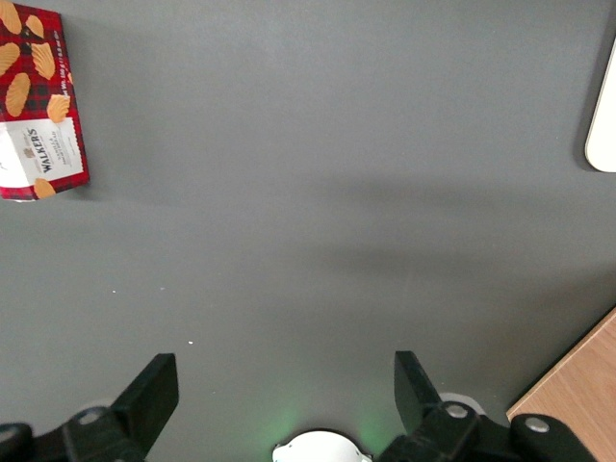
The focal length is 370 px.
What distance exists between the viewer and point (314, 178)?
0.510 meters

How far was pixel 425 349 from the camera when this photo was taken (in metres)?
0.606

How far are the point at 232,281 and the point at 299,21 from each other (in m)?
0.371

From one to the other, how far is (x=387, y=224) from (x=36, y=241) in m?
0.540

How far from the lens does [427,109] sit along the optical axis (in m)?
0.466

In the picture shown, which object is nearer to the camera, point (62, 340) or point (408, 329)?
point (408, 329)

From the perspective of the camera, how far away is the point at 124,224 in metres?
0.558

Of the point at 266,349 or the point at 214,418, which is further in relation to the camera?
the point at 214,418

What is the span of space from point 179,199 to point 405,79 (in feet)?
1.132

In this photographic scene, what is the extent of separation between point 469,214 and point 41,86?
56.8cm

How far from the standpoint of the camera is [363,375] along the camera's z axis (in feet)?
2.086

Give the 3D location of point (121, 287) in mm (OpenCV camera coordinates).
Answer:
(-306, 83, 602)

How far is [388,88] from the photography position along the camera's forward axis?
0.460 meters

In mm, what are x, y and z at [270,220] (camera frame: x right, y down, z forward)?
(-57, -22, 538)

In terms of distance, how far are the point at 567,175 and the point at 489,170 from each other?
0.100m

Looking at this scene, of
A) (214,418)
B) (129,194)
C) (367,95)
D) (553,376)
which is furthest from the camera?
(214,418)

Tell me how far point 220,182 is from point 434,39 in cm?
32.4

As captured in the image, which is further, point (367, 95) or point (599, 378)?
point (599, 378)

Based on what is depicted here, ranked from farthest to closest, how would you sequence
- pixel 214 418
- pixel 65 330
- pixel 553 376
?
pixel 214 418, pixel 65 330, pixel 553 376

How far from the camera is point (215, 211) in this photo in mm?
539

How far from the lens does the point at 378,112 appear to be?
0.471 meters

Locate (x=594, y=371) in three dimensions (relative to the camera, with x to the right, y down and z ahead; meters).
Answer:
(0.406, 0.193, 0.532)

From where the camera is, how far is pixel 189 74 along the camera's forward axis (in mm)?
471
